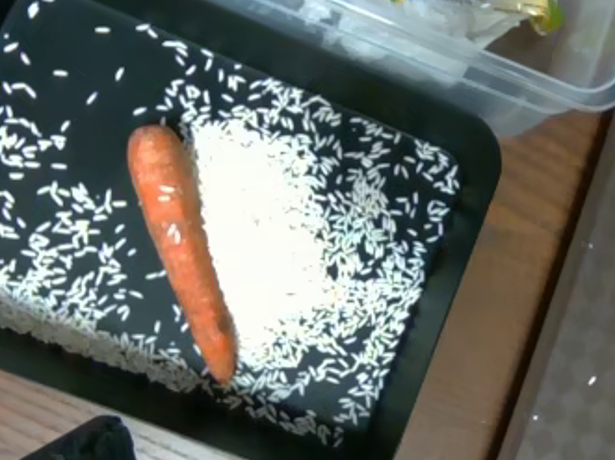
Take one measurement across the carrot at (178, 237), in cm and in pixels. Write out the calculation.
True span: about 12.3 cm
Endpoints: (150, 126), (213, 374)
Span in pixels = sqrt((213 - 150)^2 + (374 - 126)^2) = 256 px
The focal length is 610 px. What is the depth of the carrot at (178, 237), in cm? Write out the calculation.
Distance = focal length * true span / span in pixels = 610 * 12.3 / 256 = 29.3 cm
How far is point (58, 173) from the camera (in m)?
0.302
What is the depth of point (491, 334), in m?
0.325
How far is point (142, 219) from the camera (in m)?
0.305
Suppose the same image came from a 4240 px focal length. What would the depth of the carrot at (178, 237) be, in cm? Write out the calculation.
Distance = focal length * true span / span in pixels = 4240 * 12.3 / 256 = 203.7 cm
